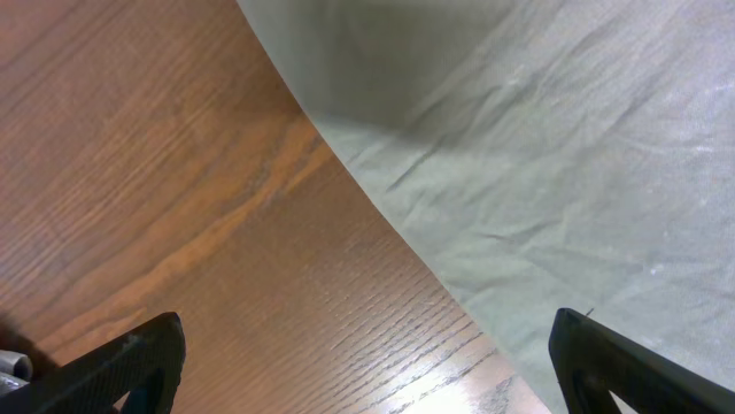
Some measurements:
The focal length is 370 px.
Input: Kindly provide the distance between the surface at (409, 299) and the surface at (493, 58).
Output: Looks like 15.2 centimetres.
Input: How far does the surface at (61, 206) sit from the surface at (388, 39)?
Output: Estimated: 27.8 centimetres.
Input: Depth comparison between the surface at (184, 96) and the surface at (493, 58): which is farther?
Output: The surface at (184, 96) is further away.
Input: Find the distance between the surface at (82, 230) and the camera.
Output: 28.5 centimetres.
